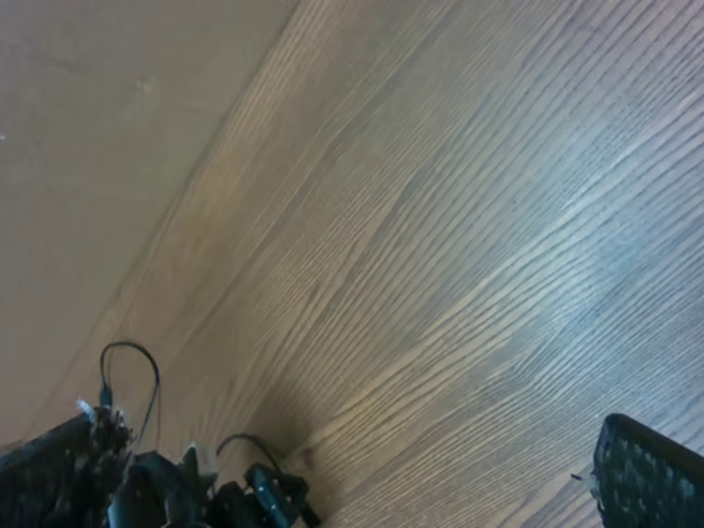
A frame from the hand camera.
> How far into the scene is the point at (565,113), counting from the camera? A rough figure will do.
388mm
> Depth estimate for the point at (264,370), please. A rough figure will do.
583mm
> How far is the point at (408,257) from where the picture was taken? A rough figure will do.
472mm
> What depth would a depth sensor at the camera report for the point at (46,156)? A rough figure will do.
523mm
